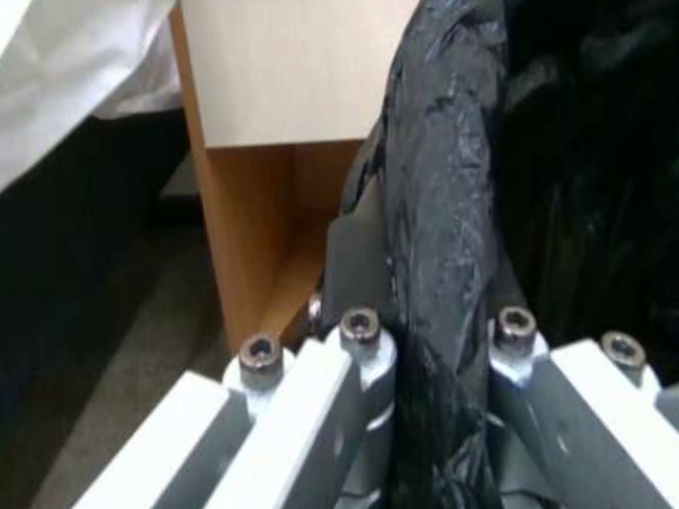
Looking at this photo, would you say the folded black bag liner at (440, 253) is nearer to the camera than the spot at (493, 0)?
yes
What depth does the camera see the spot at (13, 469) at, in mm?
roughly 644 mm
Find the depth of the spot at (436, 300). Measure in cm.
roughly 9.1 cm
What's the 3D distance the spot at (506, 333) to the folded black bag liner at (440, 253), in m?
roughly 0.016 m
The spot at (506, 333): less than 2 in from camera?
no
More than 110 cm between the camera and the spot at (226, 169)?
no
